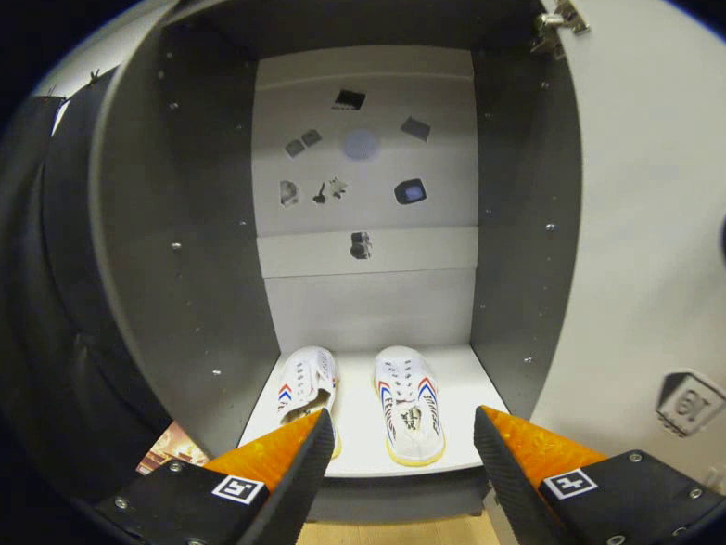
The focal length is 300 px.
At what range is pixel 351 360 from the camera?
1.507ft

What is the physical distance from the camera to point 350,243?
17.30 inches

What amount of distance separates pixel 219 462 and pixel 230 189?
0.36 m

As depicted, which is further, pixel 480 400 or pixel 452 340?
pixel 452 340

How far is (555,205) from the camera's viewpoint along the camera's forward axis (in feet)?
0.67

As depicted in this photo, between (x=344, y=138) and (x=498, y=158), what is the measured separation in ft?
0.71

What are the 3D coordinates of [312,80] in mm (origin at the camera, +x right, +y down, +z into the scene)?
(-90, -338, 375)

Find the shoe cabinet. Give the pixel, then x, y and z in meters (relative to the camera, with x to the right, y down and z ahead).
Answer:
(174,248), at (-0.178, -0.028, 0.246)

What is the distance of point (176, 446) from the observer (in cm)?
42.9

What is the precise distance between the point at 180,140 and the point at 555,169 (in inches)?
13.57

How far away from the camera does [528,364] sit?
0.853ft

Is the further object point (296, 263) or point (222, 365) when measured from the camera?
point (296, 263)

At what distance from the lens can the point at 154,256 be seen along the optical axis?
0.709 feet

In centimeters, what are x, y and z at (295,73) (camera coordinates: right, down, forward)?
(-12.0, -35.5, 37.0)

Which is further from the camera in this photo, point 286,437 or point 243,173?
point 243,173

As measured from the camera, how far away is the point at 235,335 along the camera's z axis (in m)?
0.35

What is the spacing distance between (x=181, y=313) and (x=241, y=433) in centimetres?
18.4

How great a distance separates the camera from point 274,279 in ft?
1.50
